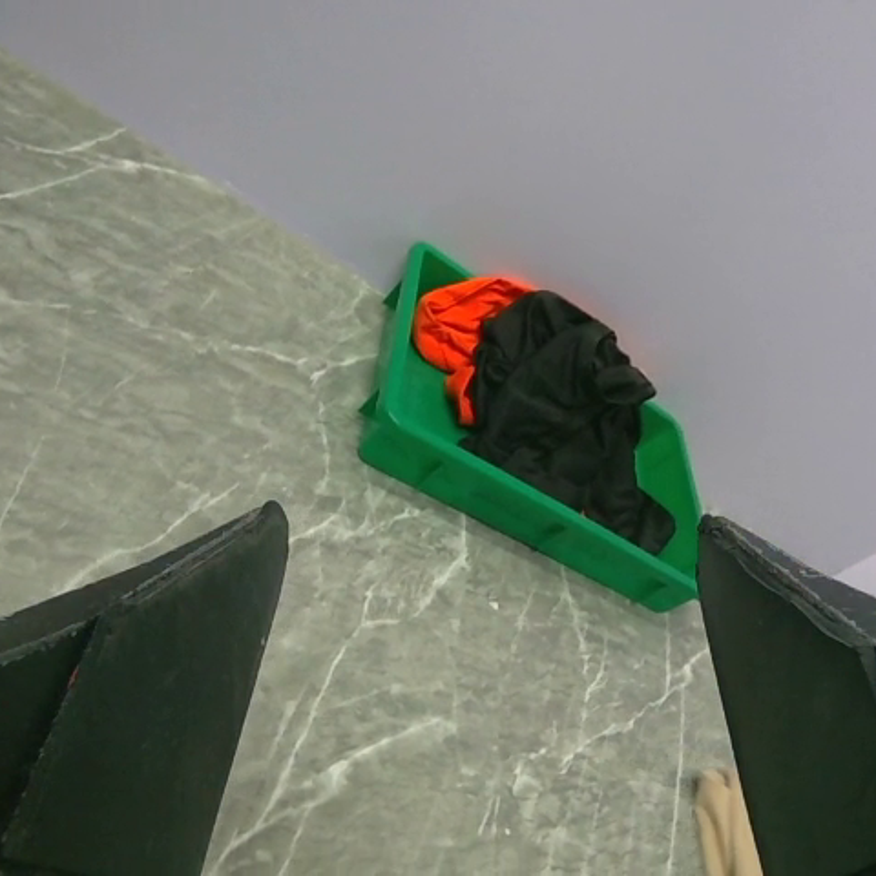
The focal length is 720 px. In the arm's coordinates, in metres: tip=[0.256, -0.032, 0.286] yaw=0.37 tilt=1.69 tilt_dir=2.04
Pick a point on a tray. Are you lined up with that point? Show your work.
Tray: pixel (486, 482)
Spot straight below the gripper: (60, 866)
Offset right in the image ≈ 0.158 m
Offset up in the image ≈ 0.283 m
Image right, in the arm's axes = (cos(yaw), sin(yaw)) = (cos(0.37), sin(0.37)) = (0.932, 0.362)
Image up, in the arm's axes = (-sin(yaw), cos(yaw)) = (-0.362, 0.932)
Move = offset right × image right + offset up × image up = 0.158 × (0.932, 0.362) + 0.283 × (-0.362, 0.932) = (0.045, 0.321) m
New position = tip + move = (0.256, -0.032) + (0.045, 0.321) = (0.301, 0.289) m
Distance to move = √(0.045² + 0.321²) = 0.324 m
Lined up (within 0.02 m)? 0.324 ≥ 0.02, so no
